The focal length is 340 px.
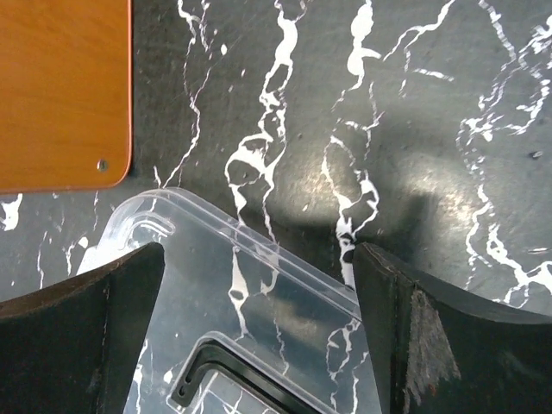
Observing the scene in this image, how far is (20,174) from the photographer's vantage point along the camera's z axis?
123 mm

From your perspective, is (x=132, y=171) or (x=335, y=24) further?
(x=132, y=171)

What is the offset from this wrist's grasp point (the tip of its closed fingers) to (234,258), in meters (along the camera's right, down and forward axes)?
(-0.013, 0.007, 0.022)

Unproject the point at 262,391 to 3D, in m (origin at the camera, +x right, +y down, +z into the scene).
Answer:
(-0.007, 0.093, 0.174)

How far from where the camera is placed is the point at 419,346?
0.279 ft

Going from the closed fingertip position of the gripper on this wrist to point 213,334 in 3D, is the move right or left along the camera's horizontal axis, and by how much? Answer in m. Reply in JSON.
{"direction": "left", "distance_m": 0.025}

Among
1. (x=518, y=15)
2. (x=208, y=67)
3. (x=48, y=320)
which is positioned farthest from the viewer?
(x=208, y=67)

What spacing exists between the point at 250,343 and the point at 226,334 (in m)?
0.014

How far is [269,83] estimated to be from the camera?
15.8 centimetres

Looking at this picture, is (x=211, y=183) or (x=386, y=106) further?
(x=211, y=183)

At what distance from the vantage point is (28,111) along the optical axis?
0.125 meters

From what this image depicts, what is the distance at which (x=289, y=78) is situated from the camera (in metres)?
0.156

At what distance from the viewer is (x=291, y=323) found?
16.6 cm

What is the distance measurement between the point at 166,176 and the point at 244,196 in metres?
0.044

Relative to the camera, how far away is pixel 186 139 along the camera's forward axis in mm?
172

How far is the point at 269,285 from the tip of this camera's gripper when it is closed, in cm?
2.8

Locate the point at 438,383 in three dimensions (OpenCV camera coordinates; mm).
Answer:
(37, 39, 76)

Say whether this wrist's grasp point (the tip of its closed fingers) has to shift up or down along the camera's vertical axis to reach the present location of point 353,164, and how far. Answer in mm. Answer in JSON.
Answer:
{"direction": "up", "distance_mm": 37}

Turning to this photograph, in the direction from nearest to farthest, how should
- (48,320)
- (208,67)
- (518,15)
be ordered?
(48,320)
(518,15)
(208,67)

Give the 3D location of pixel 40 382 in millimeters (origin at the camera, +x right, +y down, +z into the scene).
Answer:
(-48, 35, 68)

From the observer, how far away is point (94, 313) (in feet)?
0.288

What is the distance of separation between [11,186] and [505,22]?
197 millimetres

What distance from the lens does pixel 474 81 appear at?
0.137 m

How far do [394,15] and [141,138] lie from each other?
134mm

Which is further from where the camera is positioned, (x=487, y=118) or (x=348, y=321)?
(x=348, y=321)

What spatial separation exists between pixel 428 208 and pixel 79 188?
0.154 m

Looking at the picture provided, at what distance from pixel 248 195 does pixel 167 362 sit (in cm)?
10.5
